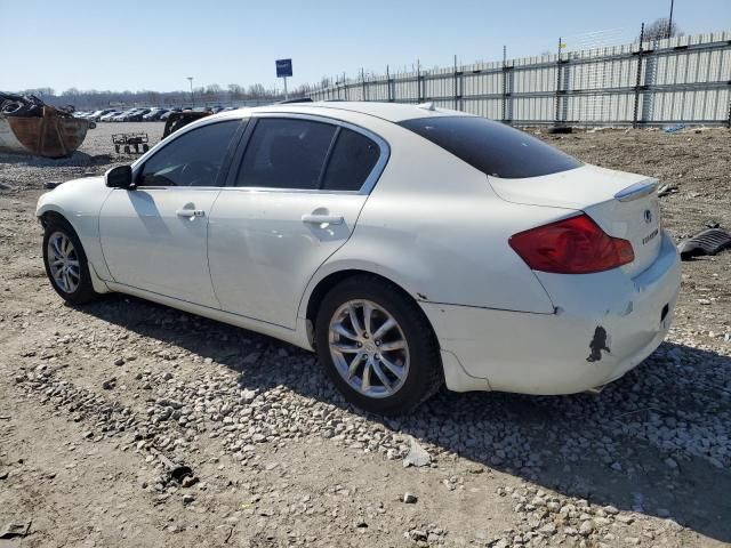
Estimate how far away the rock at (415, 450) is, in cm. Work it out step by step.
Edge pixels: (411, 436), (411, 466)
Real size: about 14.6 cm
Apparent size = 466 - 436 = 30 px
Focal length: about 600 px
Depth = focal length * real size / apparent size = 600 * 14.6 / 30 = 292.0 cm
